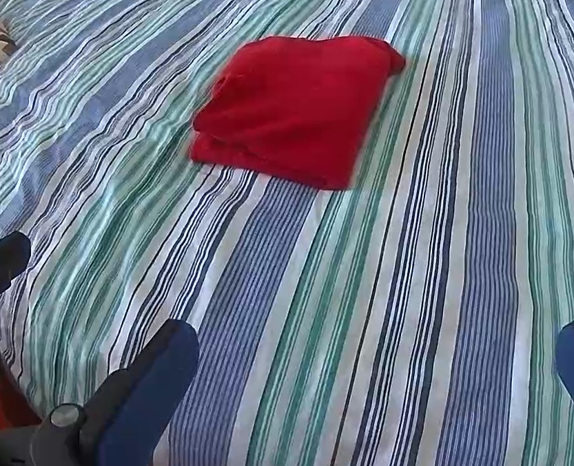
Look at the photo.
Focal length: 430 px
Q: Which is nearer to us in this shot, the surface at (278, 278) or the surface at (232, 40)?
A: The closer one is the surface at (278, 278).
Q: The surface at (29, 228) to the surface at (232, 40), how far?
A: Close to 0.399 m.
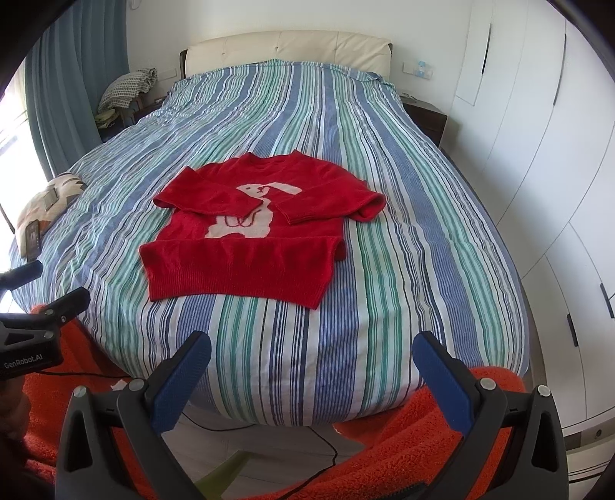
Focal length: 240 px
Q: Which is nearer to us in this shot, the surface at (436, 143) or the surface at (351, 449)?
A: The closer one is the surface at (351, 449).
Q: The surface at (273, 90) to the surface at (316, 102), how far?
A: Close to 0.336 m.
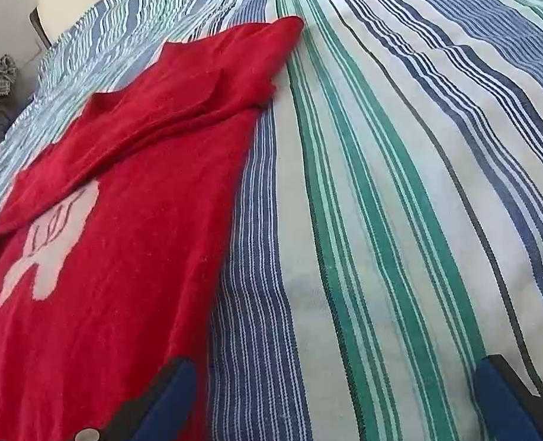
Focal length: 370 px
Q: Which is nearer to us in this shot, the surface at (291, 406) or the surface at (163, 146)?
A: The closer one is the surface at (291, 406).
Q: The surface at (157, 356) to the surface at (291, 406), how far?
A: Close to 0.060 m.
